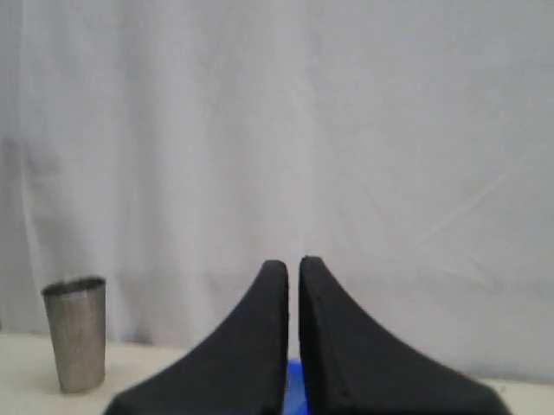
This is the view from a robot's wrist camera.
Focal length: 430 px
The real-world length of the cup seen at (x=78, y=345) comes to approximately 6.8 in.
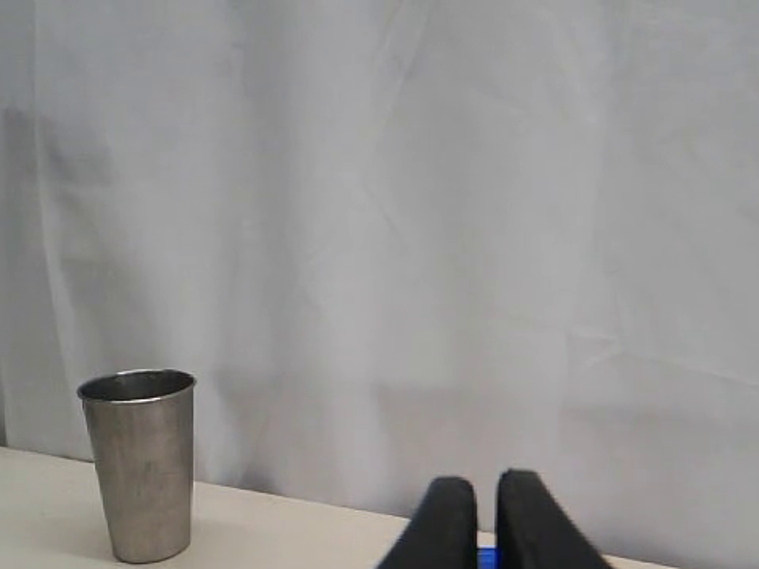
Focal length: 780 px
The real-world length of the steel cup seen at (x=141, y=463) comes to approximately 6.6 in.
